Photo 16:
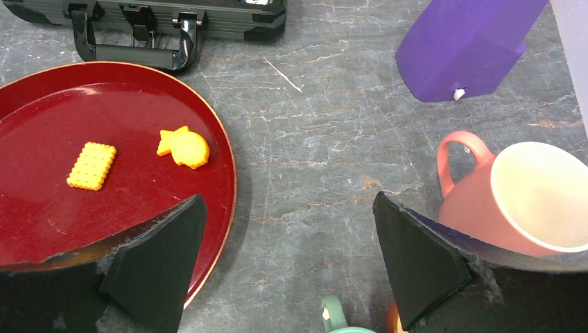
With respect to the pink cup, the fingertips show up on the left side of the frame.
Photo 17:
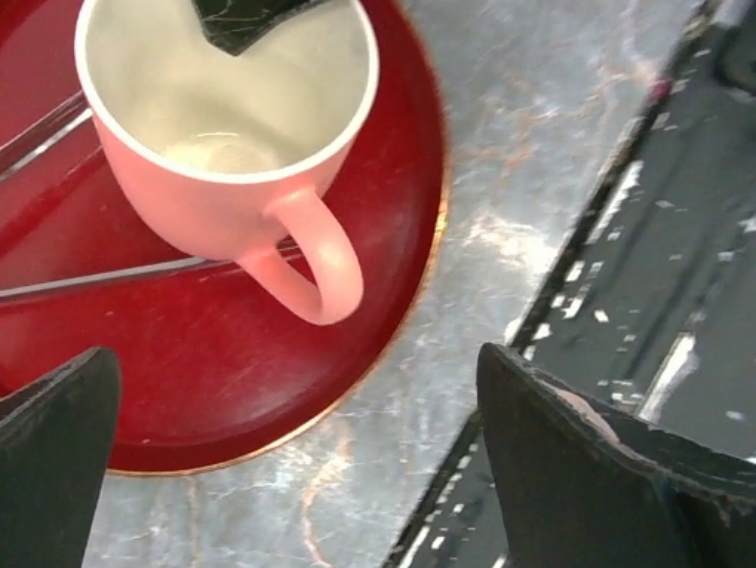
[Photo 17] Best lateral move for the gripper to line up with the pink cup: left.
